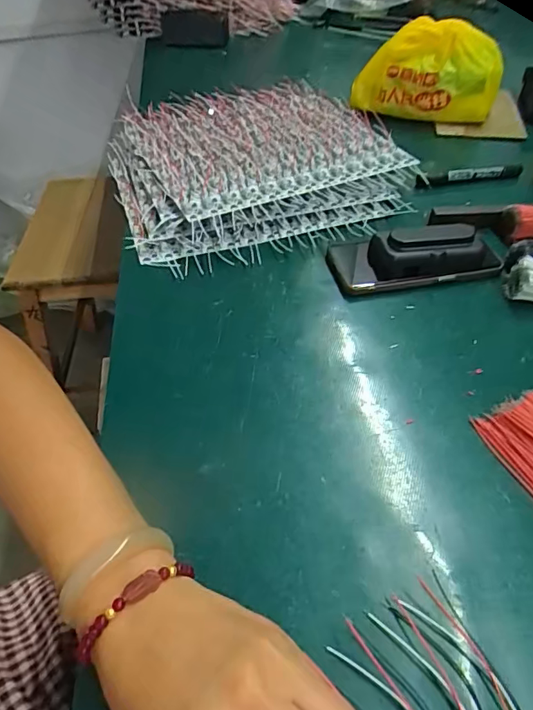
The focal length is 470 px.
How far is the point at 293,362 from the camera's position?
0.396 meters

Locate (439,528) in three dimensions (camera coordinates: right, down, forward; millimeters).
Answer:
(111, 111, 301)

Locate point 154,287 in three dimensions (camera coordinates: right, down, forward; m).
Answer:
(-0.112, -0.067, 0.468)

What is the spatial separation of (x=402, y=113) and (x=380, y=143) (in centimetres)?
13.7

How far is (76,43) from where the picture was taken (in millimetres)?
1063

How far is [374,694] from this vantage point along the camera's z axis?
0.793 ft

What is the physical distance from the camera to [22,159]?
1305 millimetres

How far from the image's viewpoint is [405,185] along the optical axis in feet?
1.712

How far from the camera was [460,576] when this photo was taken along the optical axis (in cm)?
27.9

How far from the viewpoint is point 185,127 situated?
0.602 meters

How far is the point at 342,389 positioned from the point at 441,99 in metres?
0.493

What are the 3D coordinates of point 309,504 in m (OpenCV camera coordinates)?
(0.028, 0.099, 0.310)

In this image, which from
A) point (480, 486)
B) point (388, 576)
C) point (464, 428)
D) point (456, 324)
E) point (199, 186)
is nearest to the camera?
point (388, 576)

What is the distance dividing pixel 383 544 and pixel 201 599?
4.80 inches

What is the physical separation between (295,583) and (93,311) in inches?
47.22

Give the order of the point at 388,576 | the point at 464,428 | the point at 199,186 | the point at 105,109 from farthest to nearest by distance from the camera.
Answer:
the point at 105,109 > the point at 199,186 > the point at 464,428 > the point at 388,576

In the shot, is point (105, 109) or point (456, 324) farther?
point (105, 109)

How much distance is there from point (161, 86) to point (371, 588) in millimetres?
1088

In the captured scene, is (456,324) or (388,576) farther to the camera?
(456,324)

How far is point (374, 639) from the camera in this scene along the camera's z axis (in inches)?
10.11

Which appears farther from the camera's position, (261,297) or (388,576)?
(261,297)

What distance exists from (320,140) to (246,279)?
9.00 inches

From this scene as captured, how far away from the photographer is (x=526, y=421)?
1.093 ft
